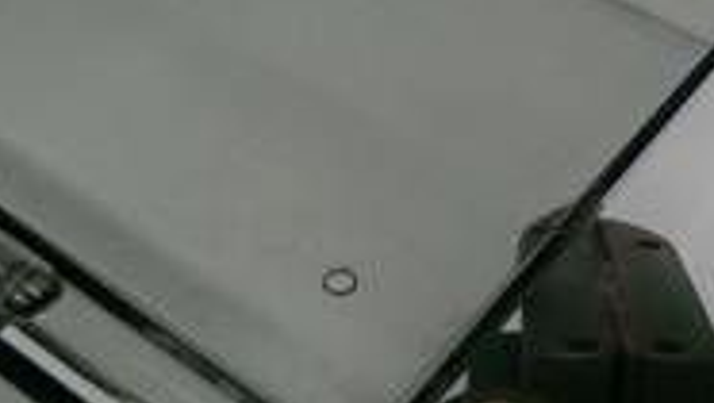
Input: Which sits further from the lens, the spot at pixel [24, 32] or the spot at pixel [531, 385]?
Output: the spot at pixel [24, 32]
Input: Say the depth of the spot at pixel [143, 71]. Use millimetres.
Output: 143 millimetres
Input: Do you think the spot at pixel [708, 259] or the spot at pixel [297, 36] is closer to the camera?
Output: the spot at pixel [708, 259]
